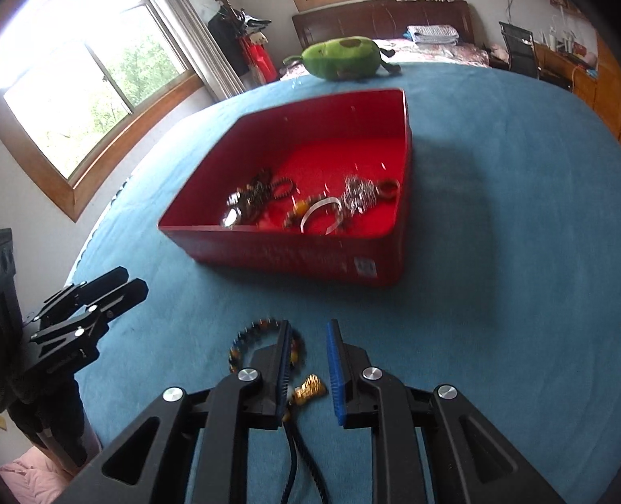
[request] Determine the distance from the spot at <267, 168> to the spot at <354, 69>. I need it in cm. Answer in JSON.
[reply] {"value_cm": 33.4}
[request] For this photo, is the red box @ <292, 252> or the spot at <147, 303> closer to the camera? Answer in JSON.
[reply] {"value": "red box @ <292, 252>"}
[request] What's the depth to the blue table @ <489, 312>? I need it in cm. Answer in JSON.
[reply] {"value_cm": 14.9}
